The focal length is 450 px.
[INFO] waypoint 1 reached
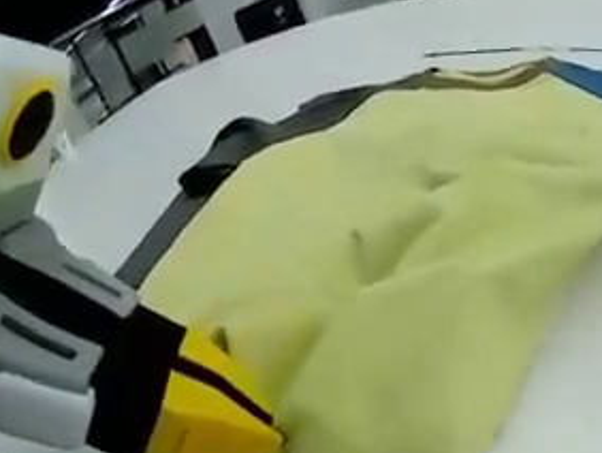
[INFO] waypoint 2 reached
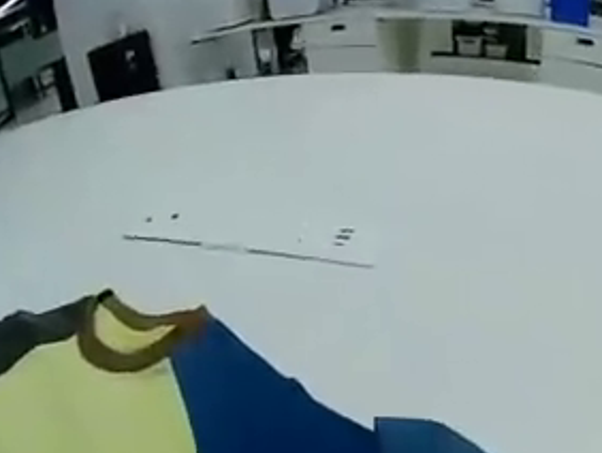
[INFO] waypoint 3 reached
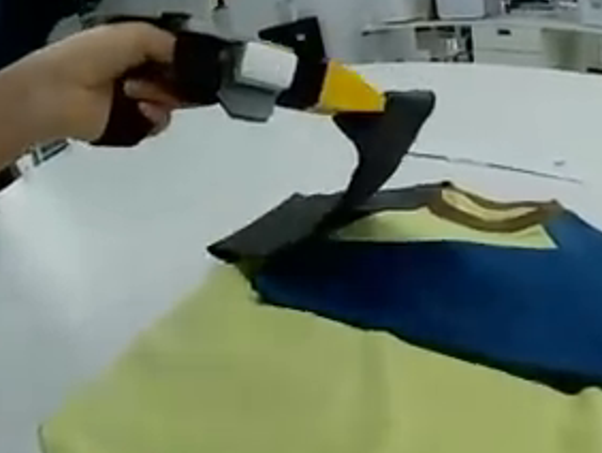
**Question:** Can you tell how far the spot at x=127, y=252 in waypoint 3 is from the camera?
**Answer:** roughly 21 inches

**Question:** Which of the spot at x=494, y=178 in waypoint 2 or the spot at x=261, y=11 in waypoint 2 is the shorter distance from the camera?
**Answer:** the spot at x=494, y=178 in waypoint 2

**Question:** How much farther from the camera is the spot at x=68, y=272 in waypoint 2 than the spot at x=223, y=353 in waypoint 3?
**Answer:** 5 inches

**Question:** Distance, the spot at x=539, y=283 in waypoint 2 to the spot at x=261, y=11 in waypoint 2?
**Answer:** roughly 101 inches

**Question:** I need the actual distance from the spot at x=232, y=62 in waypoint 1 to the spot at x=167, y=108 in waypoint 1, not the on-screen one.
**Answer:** roughly 11 inches

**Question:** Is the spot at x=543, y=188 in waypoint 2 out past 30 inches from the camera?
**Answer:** nope

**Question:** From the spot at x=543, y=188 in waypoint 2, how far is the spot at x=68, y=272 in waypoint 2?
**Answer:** roughly 20 inches

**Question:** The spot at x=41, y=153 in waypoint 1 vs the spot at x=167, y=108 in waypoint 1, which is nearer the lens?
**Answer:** the spot at x=41, y=153 in waypoint 1

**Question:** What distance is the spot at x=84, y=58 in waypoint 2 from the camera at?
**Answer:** roughly 113 inches

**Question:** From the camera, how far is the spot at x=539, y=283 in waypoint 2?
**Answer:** roughly 12 inches

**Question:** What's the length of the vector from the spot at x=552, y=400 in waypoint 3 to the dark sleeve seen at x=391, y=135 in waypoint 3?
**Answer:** roughly 7 inches

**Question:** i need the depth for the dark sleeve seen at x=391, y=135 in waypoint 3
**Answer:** roughly 11 inches

